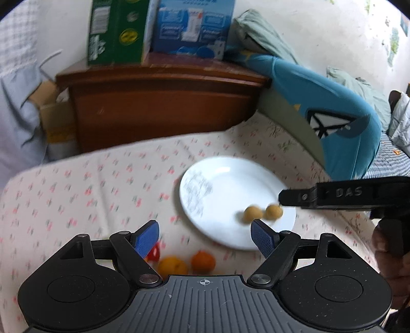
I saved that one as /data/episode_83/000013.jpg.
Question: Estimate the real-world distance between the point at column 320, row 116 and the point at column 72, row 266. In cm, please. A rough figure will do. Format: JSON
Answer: {"result_cm": 40}

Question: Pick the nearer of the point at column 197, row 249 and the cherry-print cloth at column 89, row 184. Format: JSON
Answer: {"result": "point at column 197, row 249"}

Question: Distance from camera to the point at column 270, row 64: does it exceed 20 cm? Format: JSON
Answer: {"result": true}

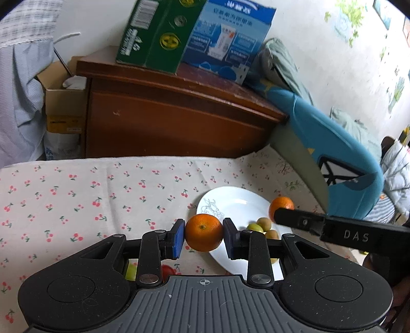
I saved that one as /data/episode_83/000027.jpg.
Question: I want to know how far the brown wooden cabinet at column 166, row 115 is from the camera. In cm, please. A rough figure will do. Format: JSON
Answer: {"result_cm": 37}

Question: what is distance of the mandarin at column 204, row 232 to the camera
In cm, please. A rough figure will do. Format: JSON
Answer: {"result_cm": 14}

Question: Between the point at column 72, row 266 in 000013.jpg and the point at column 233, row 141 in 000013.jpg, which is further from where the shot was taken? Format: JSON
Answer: {"result": "point at column 233, row 141 in 000013.jpg"}

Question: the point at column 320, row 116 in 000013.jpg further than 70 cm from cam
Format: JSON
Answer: {"result": false}

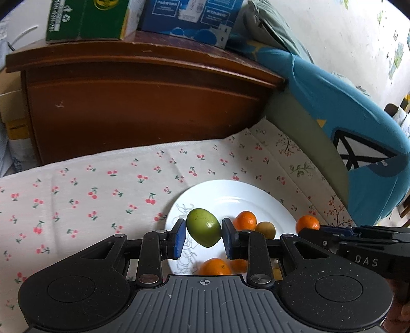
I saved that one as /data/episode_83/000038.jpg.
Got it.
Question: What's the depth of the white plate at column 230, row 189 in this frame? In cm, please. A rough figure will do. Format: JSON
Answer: {"result_cm": 29}

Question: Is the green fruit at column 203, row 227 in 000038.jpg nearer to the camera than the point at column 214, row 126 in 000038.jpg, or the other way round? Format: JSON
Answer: {"result": "green fruit at column 203, row 227 in 000038.jpg"}

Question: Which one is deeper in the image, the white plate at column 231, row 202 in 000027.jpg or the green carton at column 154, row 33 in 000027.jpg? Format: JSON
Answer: {"result": "white plate"}

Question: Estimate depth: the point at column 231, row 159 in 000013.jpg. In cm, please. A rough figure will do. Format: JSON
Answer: {"result_cm": 39}

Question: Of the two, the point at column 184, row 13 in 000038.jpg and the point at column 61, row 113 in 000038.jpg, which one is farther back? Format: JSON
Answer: {"result": "point at column 184, row 13 in 000038.jpg"}

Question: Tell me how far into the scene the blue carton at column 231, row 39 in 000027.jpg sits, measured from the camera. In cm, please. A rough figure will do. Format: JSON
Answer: {"result_cm": 47}

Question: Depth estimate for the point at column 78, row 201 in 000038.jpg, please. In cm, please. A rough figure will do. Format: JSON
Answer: {"result_cm": 20}

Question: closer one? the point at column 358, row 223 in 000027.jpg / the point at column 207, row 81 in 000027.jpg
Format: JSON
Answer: {"result": "point at column 358, row 223 in 000027.jpg"}

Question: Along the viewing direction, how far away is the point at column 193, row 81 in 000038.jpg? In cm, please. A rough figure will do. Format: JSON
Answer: {"result_cm": 28}

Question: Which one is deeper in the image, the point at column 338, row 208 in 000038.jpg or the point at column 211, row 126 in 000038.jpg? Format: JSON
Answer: {"result": "point at column 211, row 126 in 000038.jpg"}

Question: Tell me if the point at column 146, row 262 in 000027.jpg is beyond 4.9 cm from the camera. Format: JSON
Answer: {"result": true}

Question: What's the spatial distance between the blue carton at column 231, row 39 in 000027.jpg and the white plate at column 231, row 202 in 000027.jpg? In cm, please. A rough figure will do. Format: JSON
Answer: {"result_cm": 48}

